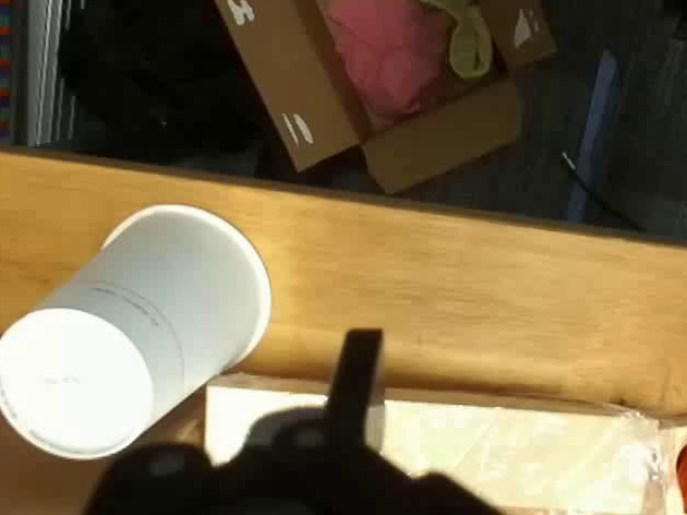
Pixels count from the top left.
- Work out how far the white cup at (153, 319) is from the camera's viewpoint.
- 30.1 cm
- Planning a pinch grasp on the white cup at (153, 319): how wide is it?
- 6.4 cm
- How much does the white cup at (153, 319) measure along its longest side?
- 12.9 cm
